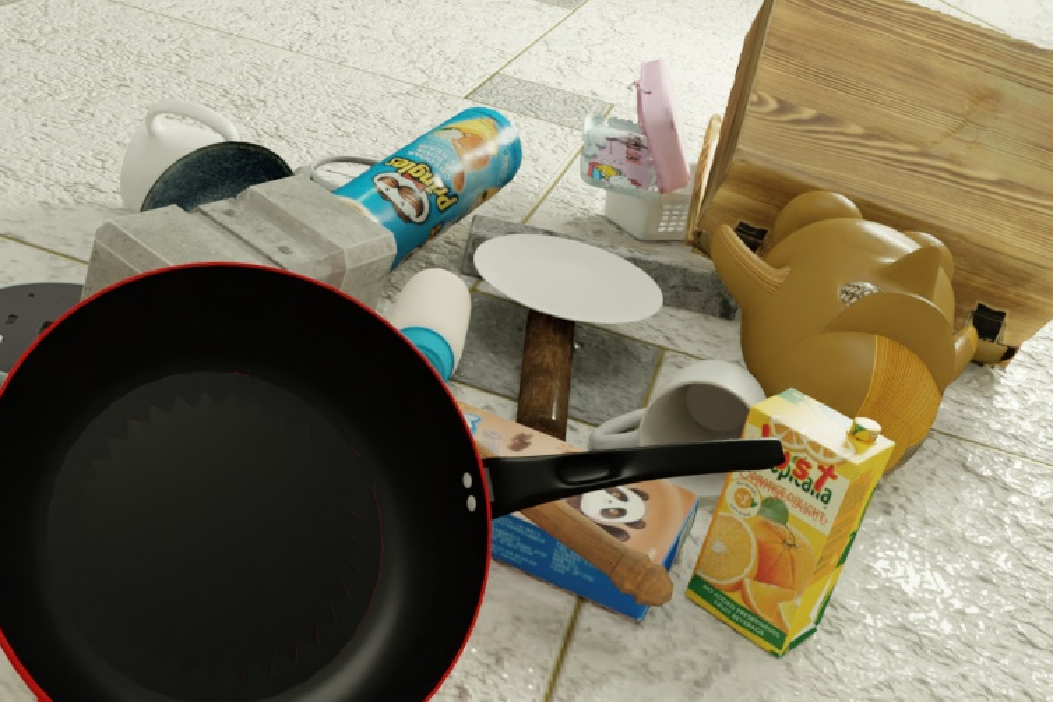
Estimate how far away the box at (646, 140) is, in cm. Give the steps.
Edges: (648, 61), (649, 193)
Physical span parallel to the image plane: about 11.8 cm
Span in pixels = sqrt((649 - 648)^2 + (193 - 61)^2) = 132 px
Focal length: about 1280 px
Distance = focal length * physical span / span in pixels = 1280 * 11.8 / 132 = 114.4 cm
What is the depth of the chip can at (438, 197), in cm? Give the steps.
Edges: (375, 220), (511, 122)
Physical span parallel to the image plane: about 12.7 cm
Span in pixels = sqrt((511 - 375)^2 + (220 - 122)^2) = 168 px
Distance = focal length * physical span / span in pixels = 1280 * 12.7 / 168 = 96.8 cm
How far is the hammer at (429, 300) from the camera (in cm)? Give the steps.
Edges: (90, 247), (668, 571)
Physical span parallel to the image plane: about 33.4 cm
Span in pixels = sqrt((668 - 90)^2 + (571 - 247)^2) = 663 px
Distance = focal length * physical span / span in pixels = 1280 * 33.4 / 663 = 64.5 cm
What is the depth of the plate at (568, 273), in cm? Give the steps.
Edges: (475, 252), (661, 307)
Physical span parallel to the image plane: about 13.6 cm
Span in pixels = sqrt((661 - 475)^2 + (307 - 252)^2) = 194 px
Distance = focal length * physical span / span in pixels = 1280 * 13.6 / 194 = 89.7 cm
